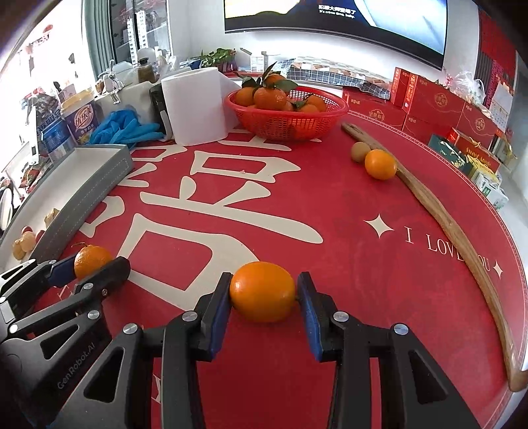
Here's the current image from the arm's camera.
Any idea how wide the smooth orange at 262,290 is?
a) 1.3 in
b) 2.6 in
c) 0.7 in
a
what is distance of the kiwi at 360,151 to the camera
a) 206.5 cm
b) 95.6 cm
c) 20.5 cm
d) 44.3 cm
c
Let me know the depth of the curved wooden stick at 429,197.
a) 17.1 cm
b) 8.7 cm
a
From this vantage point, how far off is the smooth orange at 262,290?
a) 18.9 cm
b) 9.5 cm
b
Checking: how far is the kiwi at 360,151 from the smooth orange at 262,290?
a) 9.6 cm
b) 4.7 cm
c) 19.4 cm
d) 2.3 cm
c
